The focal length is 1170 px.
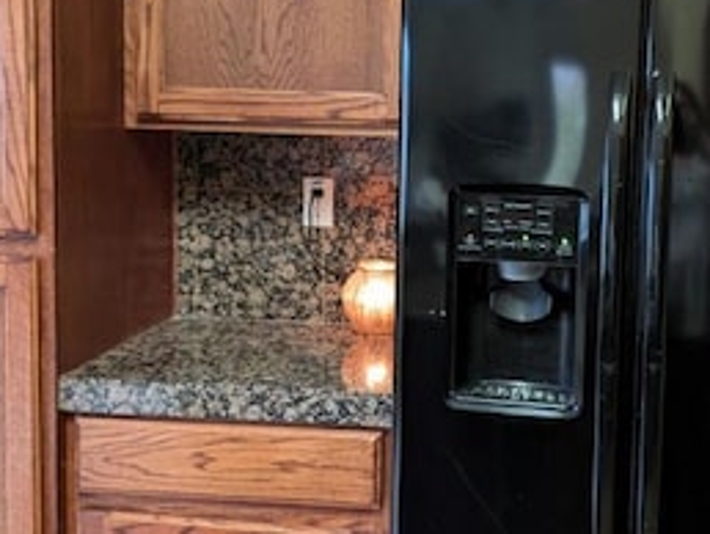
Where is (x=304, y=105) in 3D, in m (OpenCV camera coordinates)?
(-0.10, -0.32, 2.32)

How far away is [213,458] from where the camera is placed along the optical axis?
2.14 meters

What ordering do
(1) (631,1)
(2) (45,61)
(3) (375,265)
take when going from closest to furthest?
(1) (631,1), (2) (45,61), (3) (375,265)

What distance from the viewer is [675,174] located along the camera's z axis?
1.68 meters

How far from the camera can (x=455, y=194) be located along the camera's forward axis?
1.79 meters

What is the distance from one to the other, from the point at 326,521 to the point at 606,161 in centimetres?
85

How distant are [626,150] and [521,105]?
0.56 feet

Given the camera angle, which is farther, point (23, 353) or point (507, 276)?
point (23, 353)

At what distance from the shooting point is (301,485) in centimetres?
212

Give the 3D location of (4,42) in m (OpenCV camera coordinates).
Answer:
(-0.61, -0.39, 2.08)

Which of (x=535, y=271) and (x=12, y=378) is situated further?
(x=12, y=378)

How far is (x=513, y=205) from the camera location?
176 cm

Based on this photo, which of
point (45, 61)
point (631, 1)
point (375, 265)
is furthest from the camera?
point (375, 265)

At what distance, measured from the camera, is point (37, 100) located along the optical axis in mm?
2084

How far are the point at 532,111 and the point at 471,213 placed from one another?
180mm

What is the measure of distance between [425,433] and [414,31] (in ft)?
2.05

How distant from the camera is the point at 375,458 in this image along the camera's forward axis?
209 centimetres

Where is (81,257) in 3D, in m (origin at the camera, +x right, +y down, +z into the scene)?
(-0.51, -0.02, 2.24)

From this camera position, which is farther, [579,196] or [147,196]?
[147,196]

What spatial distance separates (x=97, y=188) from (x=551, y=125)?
98 centimetres

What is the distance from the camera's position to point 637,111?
1.69m

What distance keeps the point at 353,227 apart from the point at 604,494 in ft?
3.48

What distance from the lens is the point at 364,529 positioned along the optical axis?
2.11m
